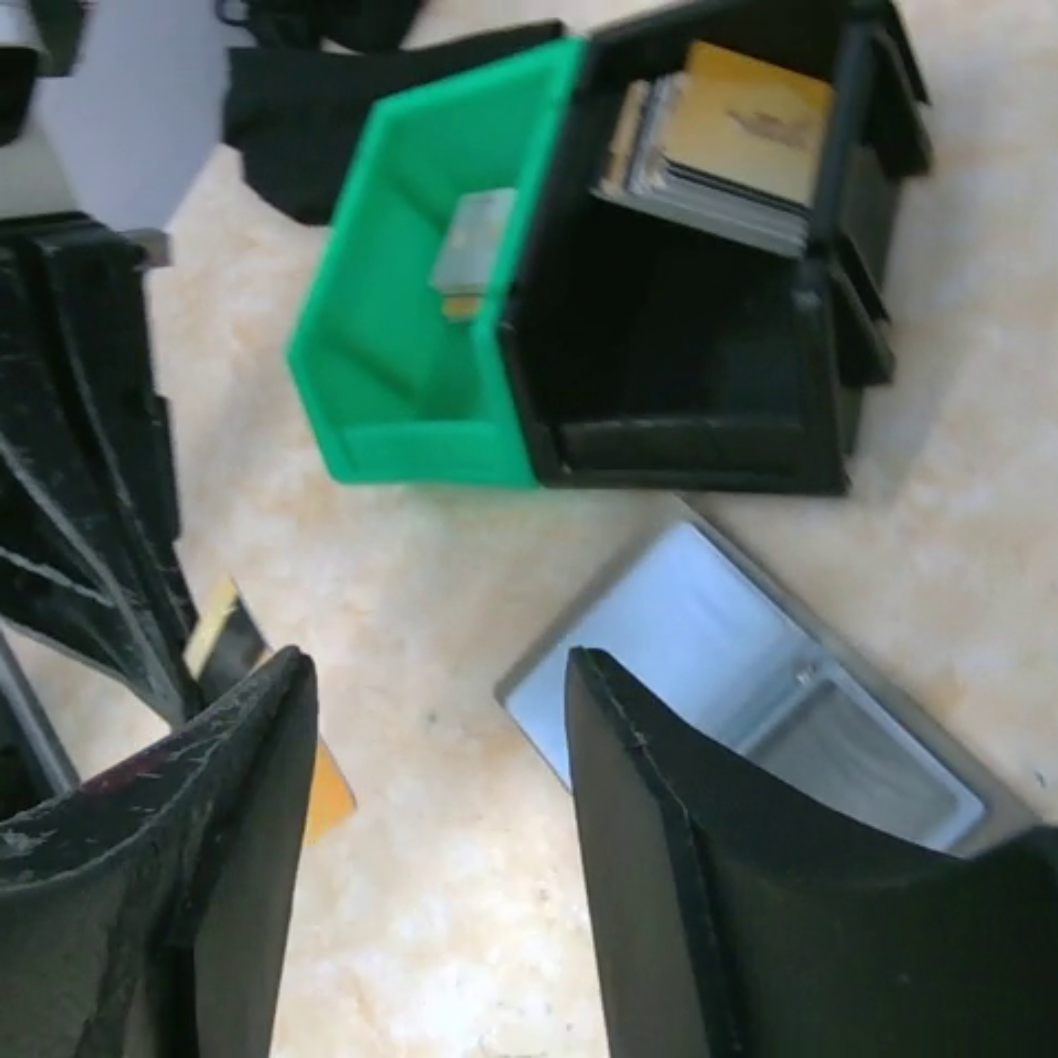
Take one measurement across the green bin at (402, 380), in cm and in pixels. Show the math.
True size ≈ 18.2 cm
Opposite edges: (405, 481), (447, 80)
Size in pixels = √((447 − 405)² + (481 − 80)²) = 403 px
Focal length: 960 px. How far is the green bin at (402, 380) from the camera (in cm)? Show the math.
Depth = focal length × true size ÷ size in pixels = 960 × 18.2 ÷ 403 = 43.4 cm
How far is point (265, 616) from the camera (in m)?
0.497
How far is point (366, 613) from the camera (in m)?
0.450
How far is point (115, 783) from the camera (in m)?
0.092
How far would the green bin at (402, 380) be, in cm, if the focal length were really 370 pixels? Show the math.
Depth = focal length × true size ÷ size in pixels = 370 × 18.2 ÷ 403 = 16.7 cm
